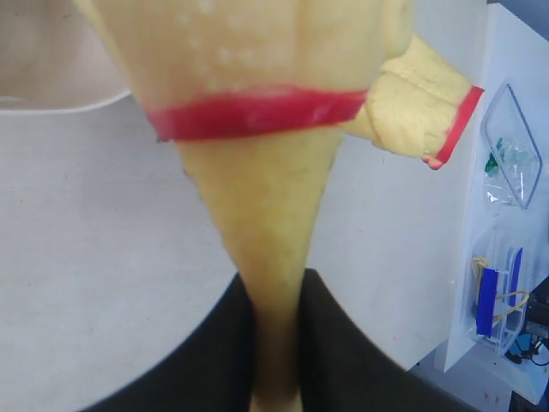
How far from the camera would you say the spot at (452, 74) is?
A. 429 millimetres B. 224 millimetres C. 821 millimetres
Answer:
B
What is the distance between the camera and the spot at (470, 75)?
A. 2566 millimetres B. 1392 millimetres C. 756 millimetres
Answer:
C
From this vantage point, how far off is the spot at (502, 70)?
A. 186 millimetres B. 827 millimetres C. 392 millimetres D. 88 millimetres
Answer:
B
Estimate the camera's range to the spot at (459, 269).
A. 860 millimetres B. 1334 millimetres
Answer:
A
